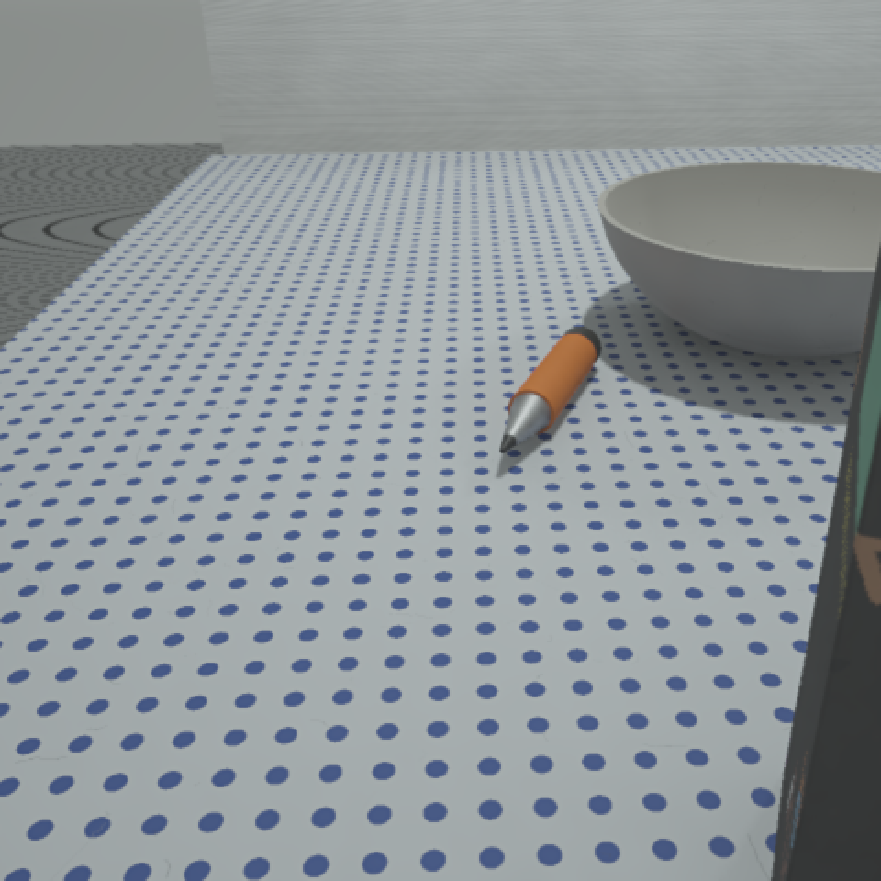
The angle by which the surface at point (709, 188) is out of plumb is 21 degrees.
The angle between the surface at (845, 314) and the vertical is 29 degrees.
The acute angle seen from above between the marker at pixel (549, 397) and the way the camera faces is 25 degrees.
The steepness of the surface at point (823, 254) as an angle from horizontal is 43 degrees.
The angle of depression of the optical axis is 29 degrees.
